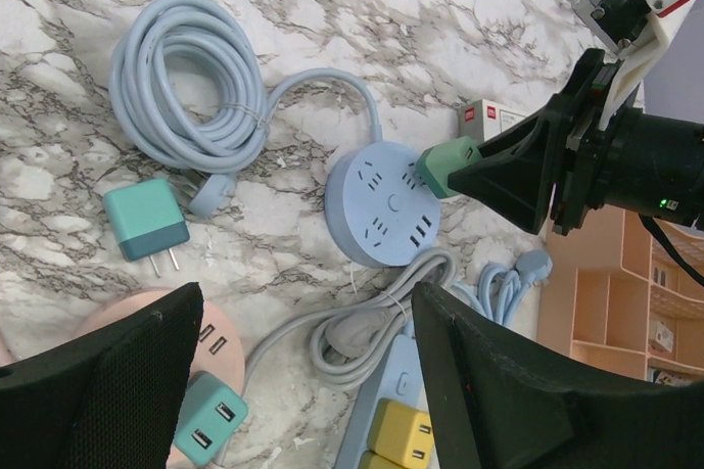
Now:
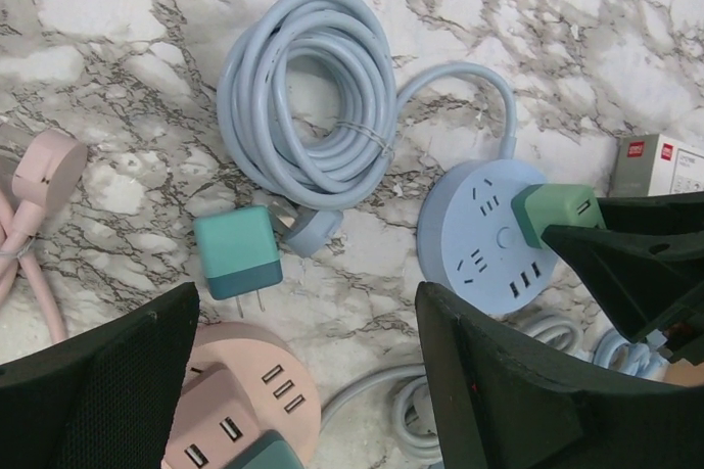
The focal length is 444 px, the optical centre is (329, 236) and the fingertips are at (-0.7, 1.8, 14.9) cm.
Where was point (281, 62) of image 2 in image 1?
[158, 50]
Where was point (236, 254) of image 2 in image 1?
[144, 218]
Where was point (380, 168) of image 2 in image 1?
[259, 136]
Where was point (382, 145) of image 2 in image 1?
[256, 118]
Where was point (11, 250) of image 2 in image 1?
out of view
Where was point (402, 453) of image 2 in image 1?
[327, 389]
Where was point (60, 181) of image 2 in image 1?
out of view
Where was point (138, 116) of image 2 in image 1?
[39, 115]
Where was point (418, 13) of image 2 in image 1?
[273, 21]
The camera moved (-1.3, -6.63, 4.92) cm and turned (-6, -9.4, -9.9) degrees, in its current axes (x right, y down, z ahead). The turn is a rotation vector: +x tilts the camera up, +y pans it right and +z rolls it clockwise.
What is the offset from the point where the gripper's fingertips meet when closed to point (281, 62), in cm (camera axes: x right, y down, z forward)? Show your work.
Match in image 1: (158, 50)
Lens distortion: small
Corrected for the turn = (158, 50) rotated by (6, 9.4, 9.9) degrees = (268, -19)
Parallax in y = -19 - 62 = -81 px
Pixels from centre = -19 - 236 = -255 px
Depth = (focal length · move down - pixels from centre · move ahead) / parallax = (444 · (-6.63) - (-255) · 4.92) / (-81) = (-2943.72 - (-1254.6)) / (-81) = -1689.12 / (-81) = 20.9 cm
Right of the camera = (x - centre x) · depth / focal length = (281 - 329) · 20.9 / 444 = -2.3 cm
Down from the camera = (y - centre y) · depth / focal length = (62 - 236) · 20.9 / 444 = -8.2 cm
From the fingertips = (right, down, depth) - fingertips = (-2.3, -8.2, 20.9) - (-0.7, 1.8, 14.9) = (-1.6, -10.0, 6.0) cm
Between the fingers? no
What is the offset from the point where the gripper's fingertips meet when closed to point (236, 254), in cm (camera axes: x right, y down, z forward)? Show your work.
Match in image 1: (144, 218)
Lens distortion: small
Corrected for the turn = (144, 218) rotated by (6, 9.4, 9.9) degrees = (232, 149)
Parallax in y = 149 - 254 = -105 px
Pixels from centre = 149 - 236 = -87 px
Depth = (focal length · move down - pixels from centre · move ahead) / parallax = (444 · (-6.63) - (-87) · 4.92) / (-105) = (-2943.72 - (-428.04)) / (-105) = -2515.68 / (-105) = 24.0 cm
Right of the camera = (x - centre x) · depth / focal length = (236 - 329) · 24.0 / 444 = -5.0 cm
Down from the camera = (y - centre y) · depth / focal length = (254 - 236) · 24.0 / 444 = 1.0 cm
From the fingertips = (right, down, depth) - fingertips = (-5.0, 1.0, 24.0) - (-0.7, 1.8, 14.9) = (-4.3, -0.8, 9.1) cm
Between the fingers? no
